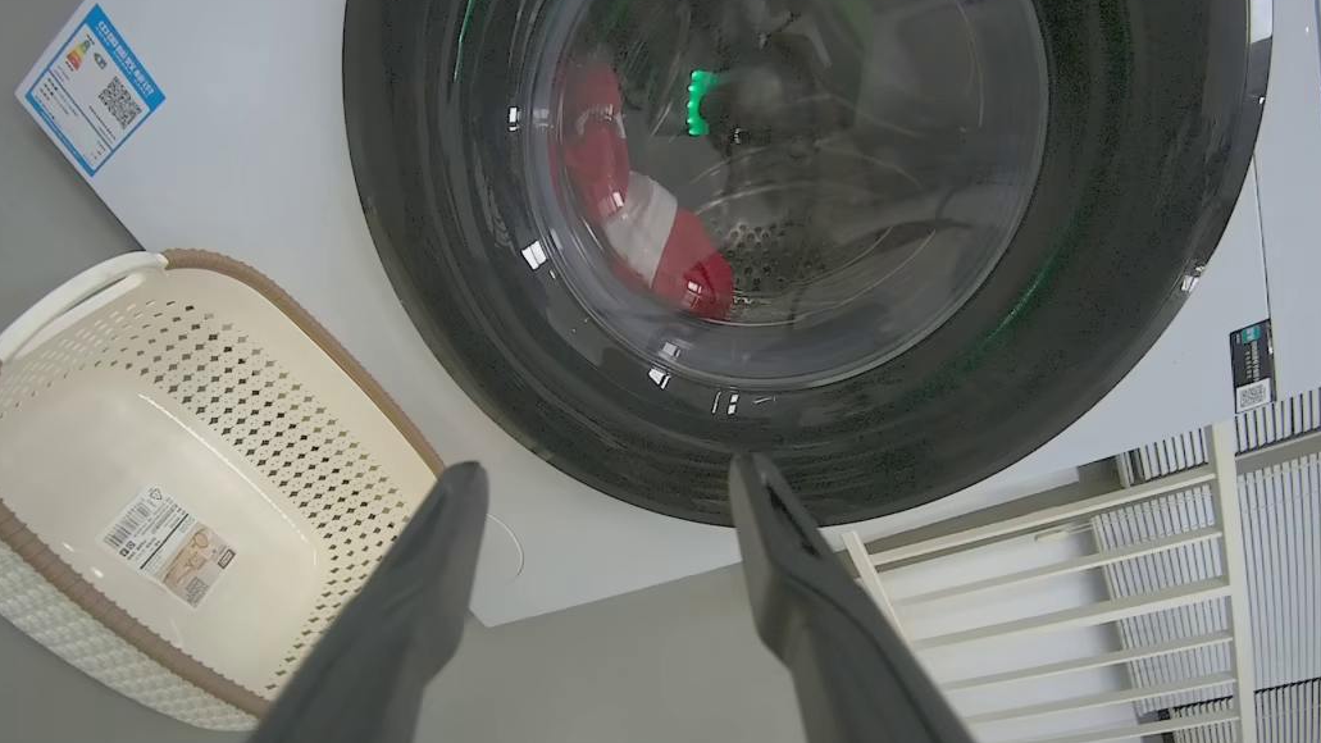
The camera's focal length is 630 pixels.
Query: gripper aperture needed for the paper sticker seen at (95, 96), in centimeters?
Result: 7 centimeters
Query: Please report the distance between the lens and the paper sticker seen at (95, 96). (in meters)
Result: 0.41 meters
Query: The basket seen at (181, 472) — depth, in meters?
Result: 0.45 meters
